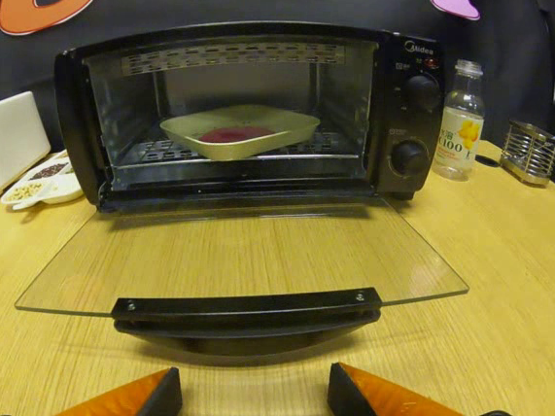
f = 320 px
The depth of point (258, 153) is 10.9 in.
Looking through the camera, point (234, 310) is about 5.2 in away.
A straight line from point (249, 241) to point (258, 153) would be 3.6 in long.
From where the picture was taken, point (335, 124) is about 13.4 in away.
Point (7, 156) lies at roughly 14.0 in from the camera.
Of the two, point (183, 331) and point (249, 241), the farther is point (249, 241).
